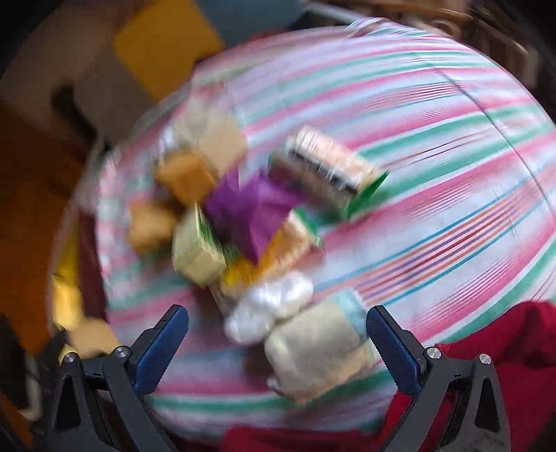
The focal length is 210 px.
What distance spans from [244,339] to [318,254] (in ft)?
0.265

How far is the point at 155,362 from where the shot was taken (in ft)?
0.223

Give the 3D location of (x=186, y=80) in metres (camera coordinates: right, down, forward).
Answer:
(-0.226, -0.400, 0.385)

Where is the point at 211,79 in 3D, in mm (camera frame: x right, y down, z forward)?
(-122, -301, 302)

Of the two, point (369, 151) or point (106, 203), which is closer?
point (369, 151)

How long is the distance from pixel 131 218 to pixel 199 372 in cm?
19.8

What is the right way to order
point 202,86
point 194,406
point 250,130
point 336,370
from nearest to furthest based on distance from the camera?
point 336,370 → point 194,406 → point 250,130 → point 202,86

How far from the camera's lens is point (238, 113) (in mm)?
237

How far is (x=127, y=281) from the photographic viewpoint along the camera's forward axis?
0.802 feet

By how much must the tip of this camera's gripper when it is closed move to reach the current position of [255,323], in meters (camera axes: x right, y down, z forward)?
(-0.015, 0.020, 0.009)

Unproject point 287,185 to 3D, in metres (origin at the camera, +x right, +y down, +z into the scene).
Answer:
(0.010, -0.049, 0.183)

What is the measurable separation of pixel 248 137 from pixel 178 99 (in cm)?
27.8

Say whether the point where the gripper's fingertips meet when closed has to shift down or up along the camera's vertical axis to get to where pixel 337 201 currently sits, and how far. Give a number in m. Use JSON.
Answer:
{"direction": "up", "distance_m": 0.066}

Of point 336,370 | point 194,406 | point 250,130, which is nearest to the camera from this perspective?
point 336,370

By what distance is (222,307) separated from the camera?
0.168 m

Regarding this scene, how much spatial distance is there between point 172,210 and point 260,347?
0.163 metres

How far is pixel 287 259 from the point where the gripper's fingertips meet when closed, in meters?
0.036

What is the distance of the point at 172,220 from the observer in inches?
8.02

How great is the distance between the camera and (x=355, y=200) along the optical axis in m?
0.149

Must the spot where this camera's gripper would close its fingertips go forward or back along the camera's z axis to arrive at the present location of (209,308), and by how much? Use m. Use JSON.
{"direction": "forward", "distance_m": 0.051}

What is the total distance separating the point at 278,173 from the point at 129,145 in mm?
444

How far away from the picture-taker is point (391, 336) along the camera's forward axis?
3.13 inches

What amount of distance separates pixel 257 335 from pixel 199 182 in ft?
0.473

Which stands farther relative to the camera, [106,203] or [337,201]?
[106,203]

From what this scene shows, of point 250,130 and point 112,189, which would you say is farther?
point 112,189

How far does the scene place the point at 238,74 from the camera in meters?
0.267

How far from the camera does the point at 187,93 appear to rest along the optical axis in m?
0.325
